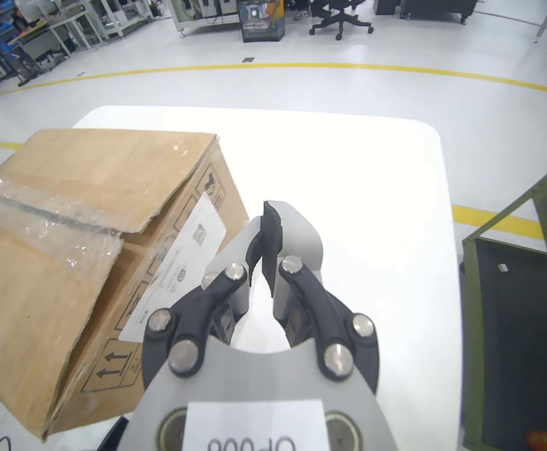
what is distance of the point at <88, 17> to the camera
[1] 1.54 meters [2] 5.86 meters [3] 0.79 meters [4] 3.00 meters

[4]

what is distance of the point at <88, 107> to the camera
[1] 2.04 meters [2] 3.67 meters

[1]

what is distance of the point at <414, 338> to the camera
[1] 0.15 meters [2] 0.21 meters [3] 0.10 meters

[2]

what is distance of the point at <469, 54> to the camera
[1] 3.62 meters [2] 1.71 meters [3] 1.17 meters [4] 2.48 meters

[2]

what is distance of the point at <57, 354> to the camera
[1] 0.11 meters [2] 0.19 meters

[1]

